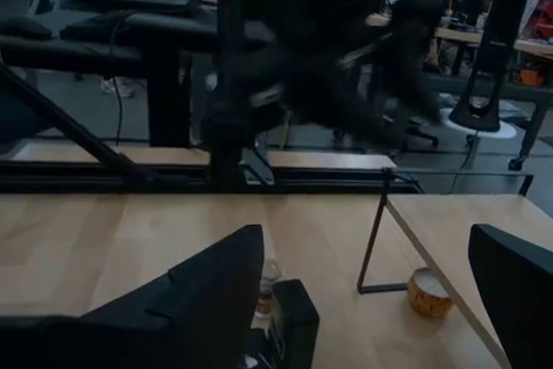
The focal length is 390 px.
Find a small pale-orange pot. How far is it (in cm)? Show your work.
Position in the image: (428, 293)
Edges: (412, 275), (439, 316)
Span in the image = sqrt((439 - 412)^2 + (316 - 275)^2) = 49 px
Real span: about 6.0 cm
Distance from the camera = focal length * real span / span in the image = 390 * 6.0 / 49 = 47.8 cm
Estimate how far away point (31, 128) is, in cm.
152.5
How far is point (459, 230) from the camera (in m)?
0.40
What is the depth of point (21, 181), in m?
0.58
